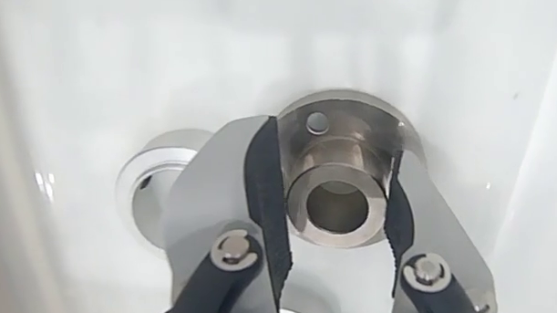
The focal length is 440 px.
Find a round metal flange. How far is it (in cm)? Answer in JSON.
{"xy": [341, 140], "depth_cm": 13.2}
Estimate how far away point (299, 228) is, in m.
0.134
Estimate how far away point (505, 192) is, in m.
0.150
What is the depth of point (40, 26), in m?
0.133
